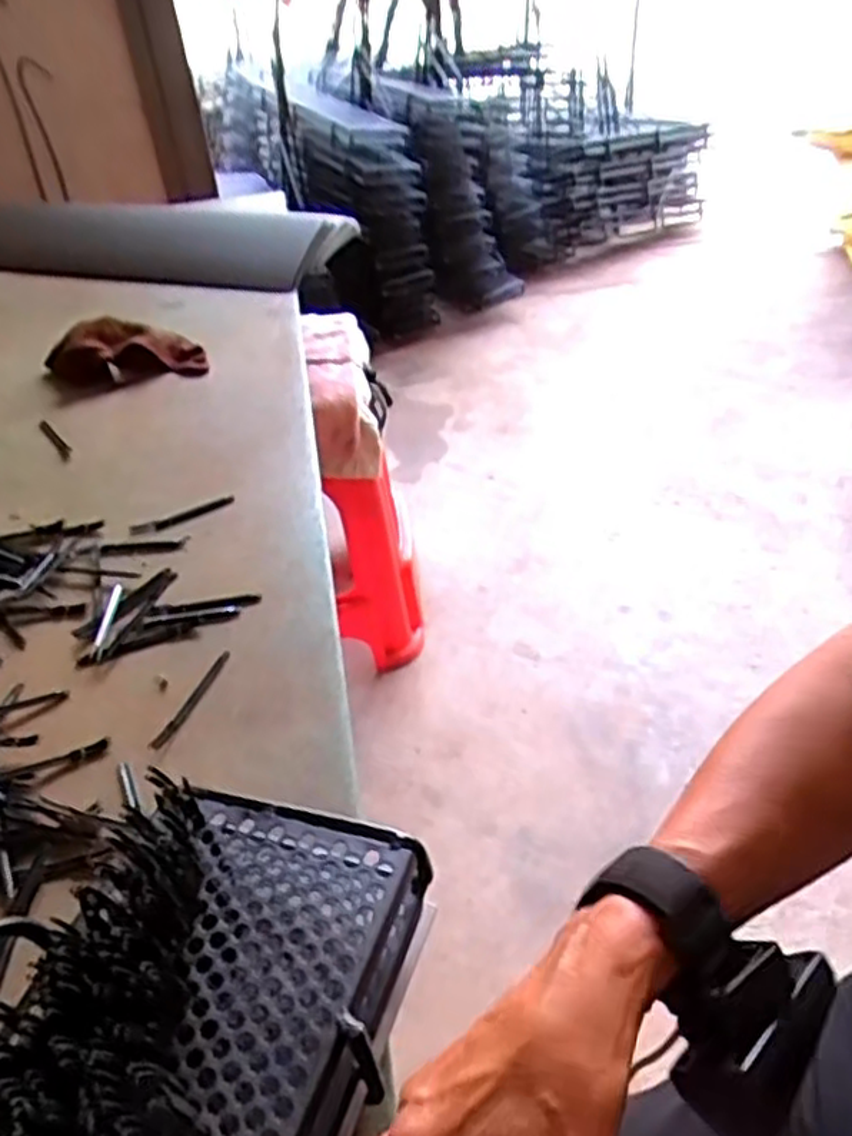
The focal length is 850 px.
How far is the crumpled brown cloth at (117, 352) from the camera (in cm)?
97.0
